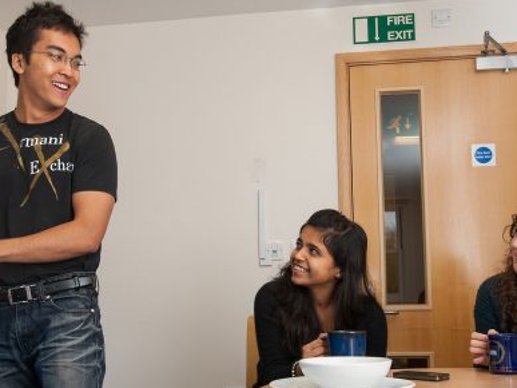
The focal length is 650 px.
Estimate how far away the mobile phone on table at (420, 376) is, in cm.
139.0
